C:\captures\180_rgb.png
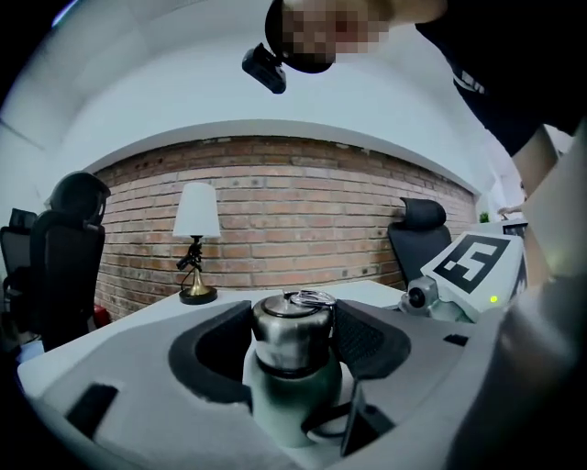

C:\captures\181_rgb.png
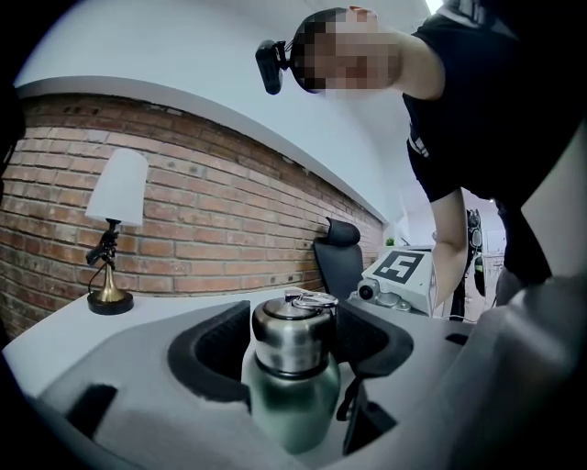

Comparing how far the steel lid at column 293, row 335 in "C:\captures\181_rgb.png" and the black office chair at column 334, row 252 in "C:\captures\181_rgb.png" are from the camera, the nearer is the steel lid.
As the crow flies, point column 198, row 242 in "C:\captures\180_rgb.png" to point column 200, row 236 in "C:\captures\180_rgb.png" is 2.2cm.
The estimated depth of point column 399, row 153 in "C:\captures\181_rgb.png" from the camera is 157.6cm.
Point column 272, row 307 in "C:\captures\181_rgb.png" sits 8.1cm from the camera.
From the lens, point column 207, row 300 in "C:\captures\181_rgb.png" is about 37.5cm away.
